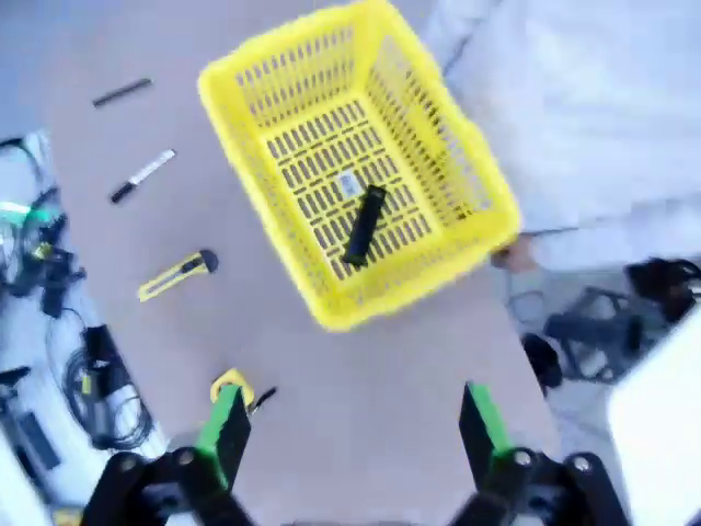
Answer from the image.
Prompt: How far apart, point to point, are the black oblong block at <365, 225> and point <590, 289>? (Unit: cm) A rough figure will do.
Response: 149 cm or so.

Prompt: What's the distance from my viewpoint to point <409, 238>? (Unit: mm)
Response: The camera is 599 mm from point <409, 238>.

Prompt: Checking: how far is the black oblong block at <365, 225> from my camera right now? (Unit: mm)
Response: Maybe 548 mm.

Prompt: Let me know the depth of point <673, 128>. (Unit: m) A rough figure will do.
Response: Looks like 0.29 m.

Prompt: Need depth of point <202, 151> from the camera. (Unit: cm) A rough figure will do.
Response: Somewhere near 59 cm.

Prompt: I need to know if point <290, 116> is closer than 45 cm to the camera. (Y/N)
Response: N.

